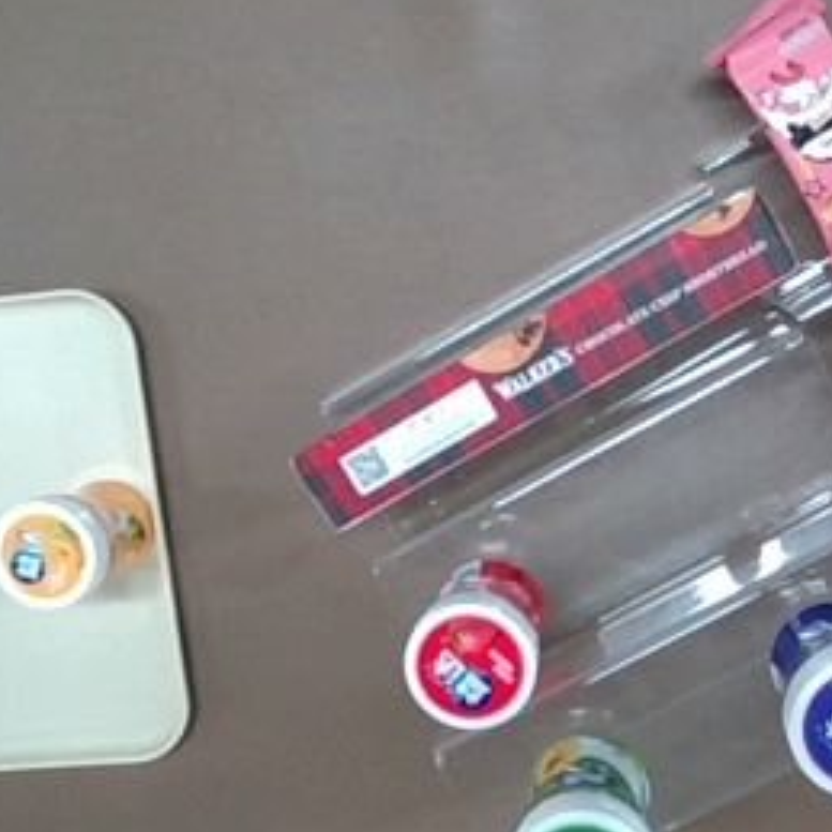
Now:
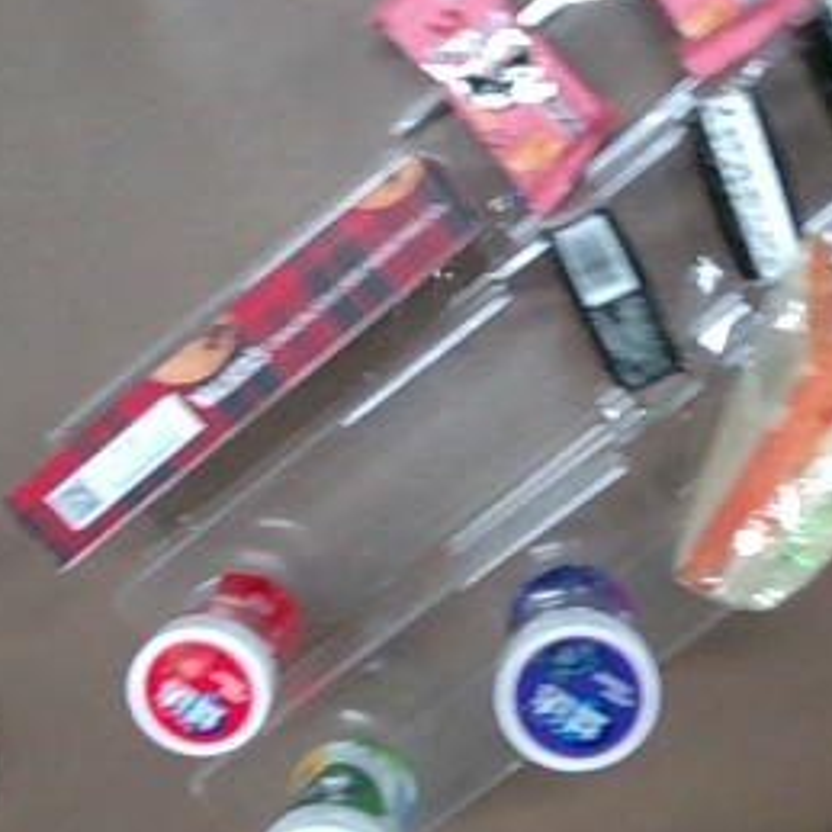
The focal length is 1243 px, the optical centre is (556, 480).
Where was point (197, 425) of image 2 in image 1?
[493, 413]
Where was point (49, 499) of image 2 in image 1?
[343, 461]
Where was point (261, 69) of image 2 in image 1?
[582, 90]
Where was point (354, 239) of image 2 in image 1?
[677, 261]
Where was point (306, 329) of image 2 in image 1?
[615, 339]
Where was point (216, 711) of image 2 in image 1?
[483, 687]
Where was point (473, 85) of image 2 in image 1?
[800, 134]
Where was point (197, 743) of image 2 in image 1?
[459, 716]
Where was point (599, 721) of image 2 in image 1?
out of view
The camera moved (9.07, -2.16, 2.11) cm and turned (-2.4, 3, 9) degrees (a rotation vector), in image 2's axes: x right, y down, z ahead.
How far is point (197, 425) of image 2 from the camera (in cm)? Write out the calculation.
In image 1: (493, 413)
Lens distortion: small
With the camera's turn undone = (493, 413) rotated by (2.4, -3, -9) degrees = (414, 376)
Disparity in x = 414 - 197 = 217 px
Pixels from centre = 414 - 556 = -142 px
Depth = (focal length · move right - pixels from centre · move ahead) / disparity = (1243 · 9.07 - (-142) · 2.11) / 217 = (11274.01 - (-299.62)) / 217 = 11573.63 / 217 = 53.3 cm
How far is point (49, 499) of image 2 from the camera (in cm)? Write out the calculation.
In image 1: (343, 461)
Lens distortion: small
With the camera's turn undone = (343, 461) rotated by (2.4, -3, -9) degrees = (271, 448)
Disparity in x = 271 - 49 = 222 px
Pixels from centre = 271 - 556 = -285 px
Depth = (focal length · move right - pixels from centre · move ahead) / disparity = (1243 · 9.07 - (-285) · 2.11) / 222 = (11274.01 - (-601.35)) / 222 = 11875.36 / 222 = 53.5 cm
